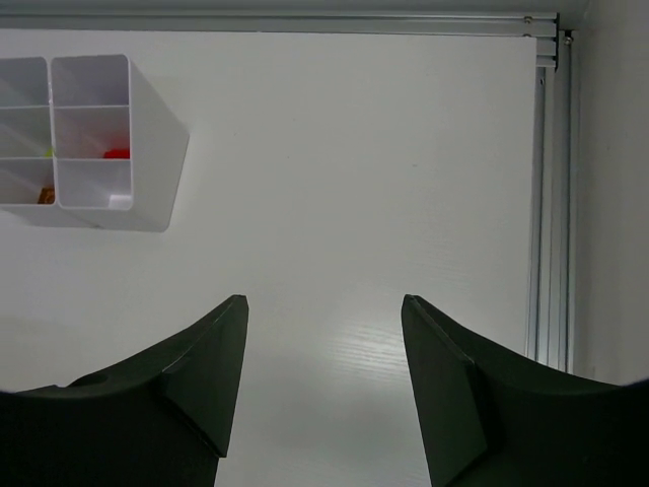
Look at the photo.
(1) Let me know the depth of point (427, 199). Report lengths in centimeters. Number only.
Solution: 44.4
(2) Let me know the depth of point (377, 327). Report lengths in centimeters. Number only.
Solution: 41.0
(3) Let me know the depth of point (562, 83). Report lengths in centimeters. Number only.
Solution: 47.6
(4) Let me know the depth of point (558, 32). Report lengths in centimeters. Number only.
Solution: 49.6
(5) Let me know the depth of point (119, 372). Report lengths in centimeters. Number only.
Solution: 8.0
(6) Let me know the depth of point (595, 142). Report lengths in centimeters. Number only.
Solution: 40.9
